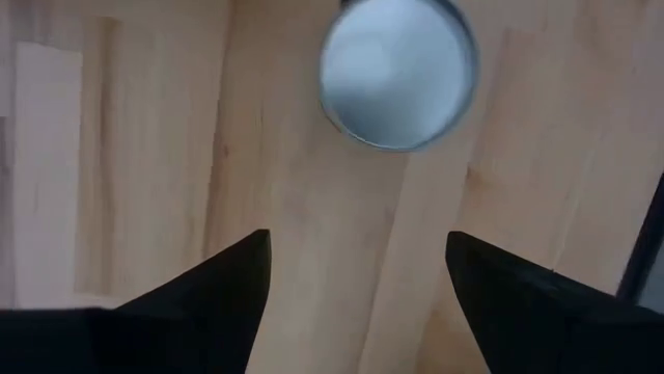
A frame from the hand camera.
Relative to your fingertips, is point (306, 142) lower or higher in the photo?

higher

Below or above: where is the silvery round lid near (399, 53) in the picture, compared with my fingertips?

above

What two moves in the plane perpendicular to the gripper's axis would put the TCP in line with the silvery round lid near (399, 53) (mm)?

17mm to the right / 61mm up

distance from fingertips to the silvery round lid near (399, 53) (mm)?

84mm

